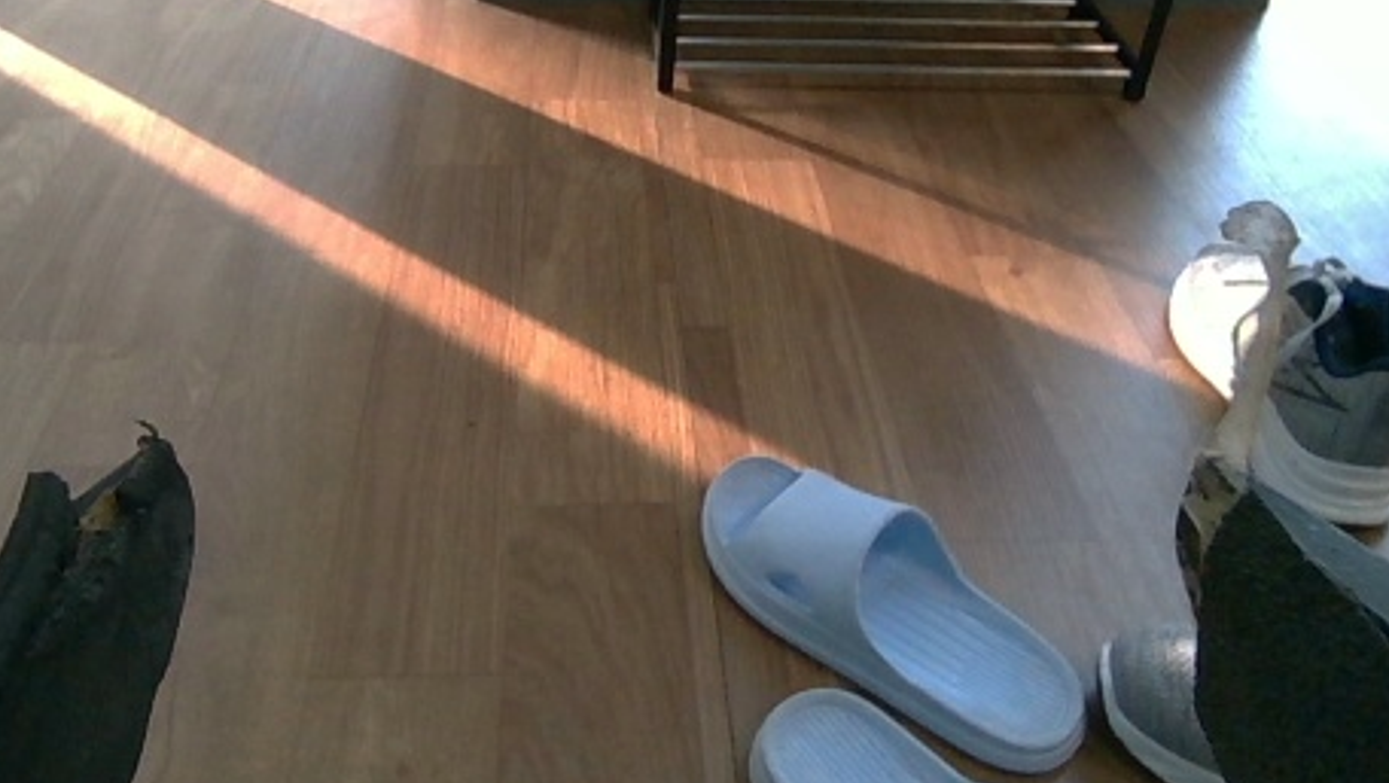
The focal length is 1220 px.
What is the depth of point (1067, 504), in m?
0.764
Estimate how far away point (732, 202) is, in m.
1.039
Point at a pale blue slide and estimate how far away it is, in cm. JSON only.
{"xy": [848, 571], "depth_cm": 66.6}
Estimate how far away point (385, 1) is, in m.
1.408
